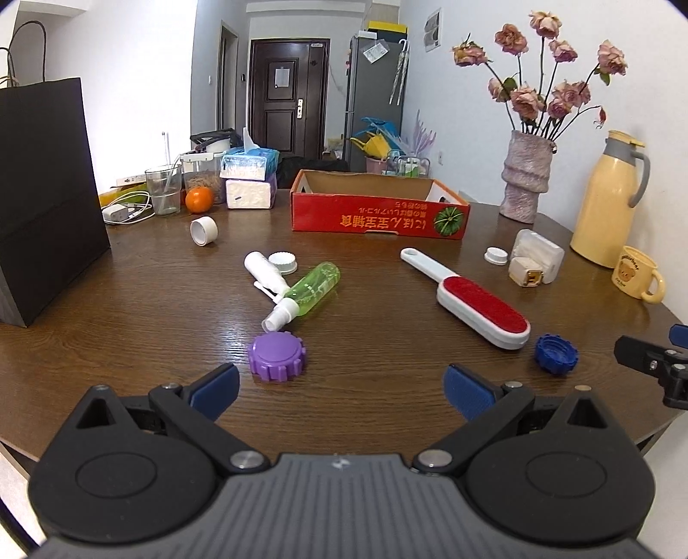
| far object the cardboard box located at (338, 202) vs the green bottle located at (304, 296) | The cardboard box. |
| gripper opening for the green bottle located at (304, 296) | 3.1 cm. |
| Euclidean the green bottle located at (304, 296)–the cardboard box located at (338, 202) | 25.2 cm. |
